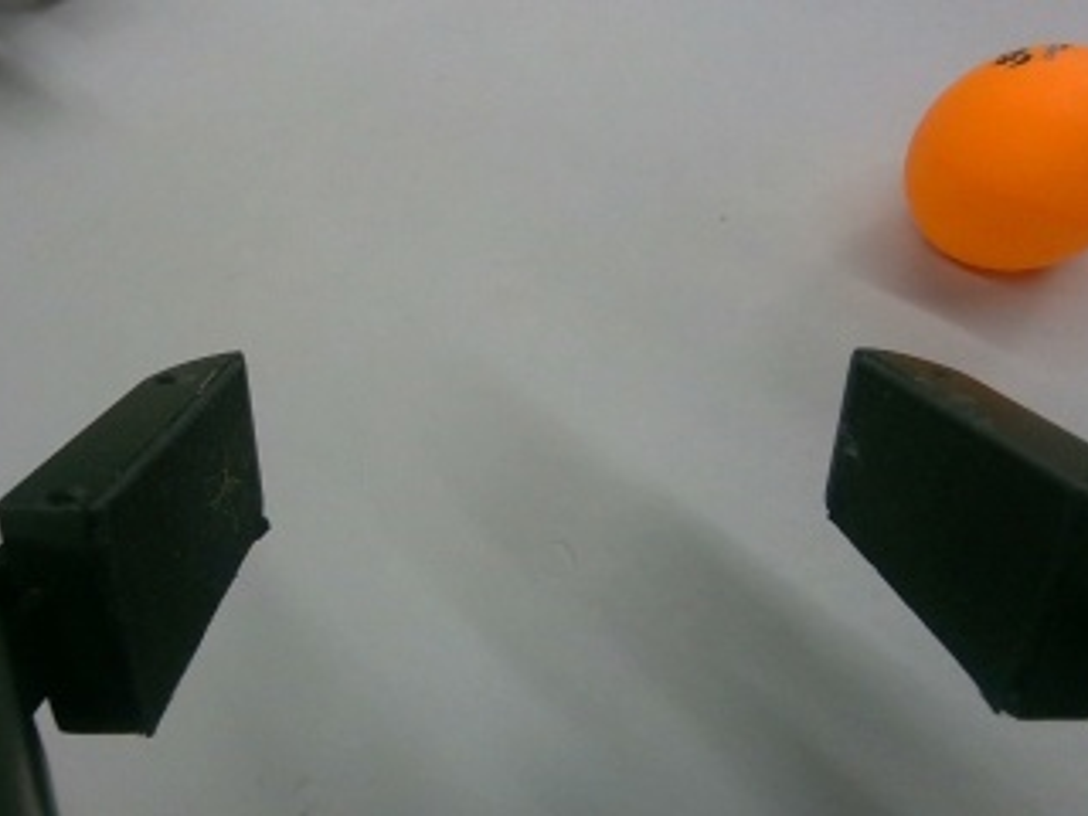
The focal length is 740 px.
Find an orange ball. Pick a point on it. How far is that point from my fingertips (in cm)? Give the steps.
Where the fingertips would meet: at (550, 450), depth ~ 11.2 cm
Orange ball: at (1042, 137), depth ~ 12.3 cm
Forward = object depth - fingertip depth = 12.3 - 11.2 = 1.1 cm
Right of the fingertips ~ 8.3 cm
Down from the fingertips ~ -5.2 cm
Distance = sqrt(forward**2 + right**2 + down**2) = sqrt(1.1**2 + 8.3**2 + (-5.2)**2) = 9.9 cm
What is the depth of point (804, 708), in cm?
11.9
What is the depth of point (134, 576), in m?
0.07
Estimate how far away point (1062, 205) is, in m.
0.13
